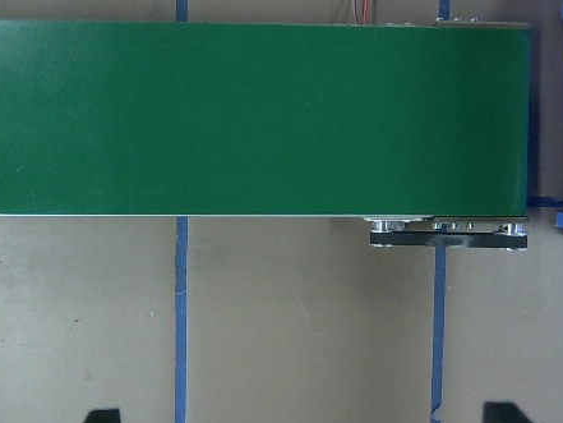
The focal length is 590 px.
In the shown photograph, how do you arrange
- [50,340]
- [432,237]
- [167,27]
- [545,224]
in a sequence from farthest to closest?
[545,224]
[50,340]
[432,237]
[167,27]

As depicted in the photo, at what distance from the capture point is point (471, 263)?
22.02 inches

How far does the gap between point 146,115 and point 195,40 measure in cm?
7.0

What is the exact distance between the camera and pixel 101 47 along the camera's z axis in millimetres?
450

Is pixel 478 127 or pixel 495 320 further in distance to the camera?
pixel 495 320

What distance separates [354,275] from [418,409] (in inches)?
5.52

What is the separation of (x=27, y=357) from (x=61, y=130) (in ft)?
0.709

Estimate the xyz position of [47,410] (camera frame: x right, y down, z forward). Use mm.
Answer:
(-212, 181, 531)

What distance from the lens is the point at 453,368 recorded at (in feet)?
1.848

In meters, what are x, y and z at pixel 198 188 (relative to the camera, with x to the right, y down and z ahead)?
(-0.065, -0.018, 0.461)

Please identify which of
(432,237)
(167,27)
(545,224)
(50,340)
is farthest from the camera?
(545,224)

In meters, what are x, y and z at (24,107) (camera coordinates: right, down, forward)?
(-0.198, -0.080, 0.448)

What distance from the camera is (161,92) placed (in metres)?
0.456

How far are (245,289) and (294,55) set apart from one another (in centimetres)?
21.2

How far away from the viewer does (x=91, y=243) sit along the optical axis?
0.526 metres

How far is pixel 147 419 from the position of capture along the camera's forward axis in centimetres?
54.0

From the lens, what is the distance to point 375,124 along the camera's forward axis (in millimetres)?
472

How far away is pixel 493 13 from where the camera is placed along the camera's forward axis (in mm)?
548

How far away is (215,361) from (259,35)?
289mm

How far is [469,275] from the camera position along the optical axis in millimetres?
560

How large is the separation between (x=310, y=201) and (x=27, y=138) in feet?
0.738

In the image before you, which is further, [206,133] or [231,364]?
[231,364]
